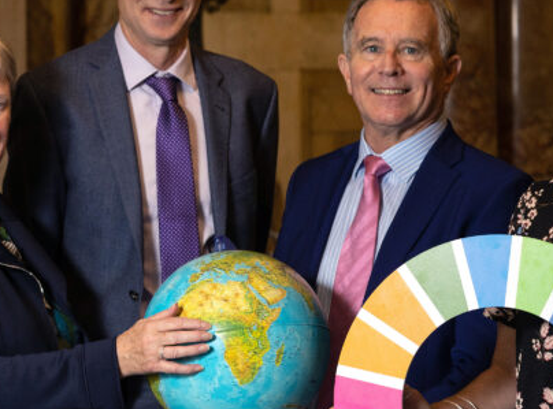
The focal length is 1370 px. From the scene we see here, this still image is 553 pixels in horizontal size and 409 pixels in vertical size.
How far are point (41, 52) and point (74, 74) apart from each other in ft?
12.4

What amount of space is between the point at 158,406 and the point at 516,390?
0.85 metres

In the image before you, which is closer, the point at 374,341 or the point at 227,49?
the point at 374,341

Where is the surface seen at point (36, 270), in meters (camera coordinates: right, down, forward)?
(-0.49, 0.13, 2.80)

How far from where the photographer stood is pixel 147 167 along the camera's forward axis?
3109mm

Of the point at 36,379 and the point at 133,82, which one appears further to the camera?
the point at 133,82

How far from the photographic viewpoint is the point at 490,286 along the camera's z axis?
235cm

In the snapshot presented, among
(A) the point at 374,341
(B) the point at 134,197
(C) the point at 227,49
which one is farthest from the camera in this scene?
(C) the point at 227,49

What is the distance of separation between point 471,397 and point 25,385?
83 centimetres

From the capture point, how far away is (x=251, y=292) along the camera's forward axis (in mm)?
2532

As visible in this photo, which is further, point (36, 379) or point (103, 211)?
point (103, 211)

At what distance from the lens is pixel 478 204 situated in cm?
272

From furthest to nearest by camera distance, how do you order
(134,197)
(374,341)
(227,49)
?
(227,49)
(134,197)
(374,341)

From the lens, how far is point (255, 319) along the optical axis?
2514mm

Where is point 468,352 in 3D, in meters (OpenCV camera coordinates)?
(0.37, 0.29, 2.66)

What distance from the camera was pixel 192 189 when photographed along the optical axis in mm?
3104

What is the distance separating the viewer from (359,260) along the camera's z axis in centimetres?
280

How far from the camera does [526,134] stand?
733 cm

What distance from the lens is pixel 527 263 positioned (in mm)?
2316

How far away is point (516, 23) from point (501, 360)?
5039mm

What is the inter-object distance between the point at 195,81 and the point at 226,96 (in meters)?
0.08

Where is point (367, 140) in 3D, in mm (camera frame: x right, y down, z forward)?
(193, -137, 2915)

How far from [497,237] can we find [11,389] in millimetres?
923
